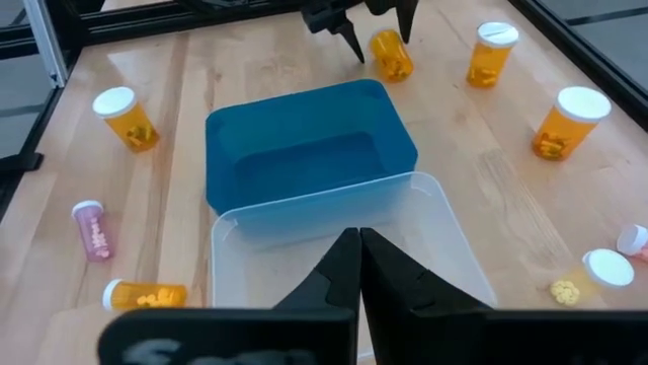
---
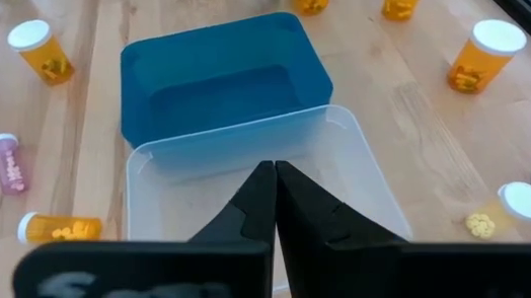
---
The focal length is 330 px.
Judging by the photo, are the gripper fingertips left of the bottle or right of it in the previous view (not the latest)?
Right.

